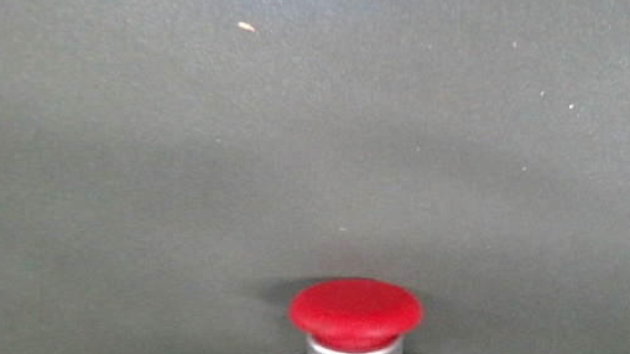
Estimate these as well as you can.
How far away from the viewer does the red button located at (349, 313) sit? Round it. 5 inches.
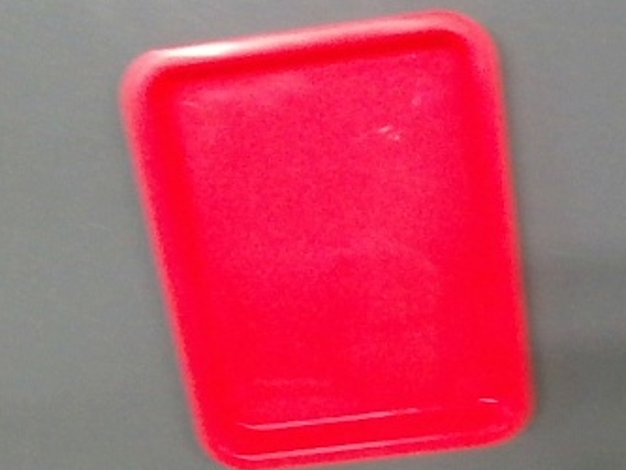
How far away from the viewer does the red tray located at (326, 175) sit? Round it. 22 inches.
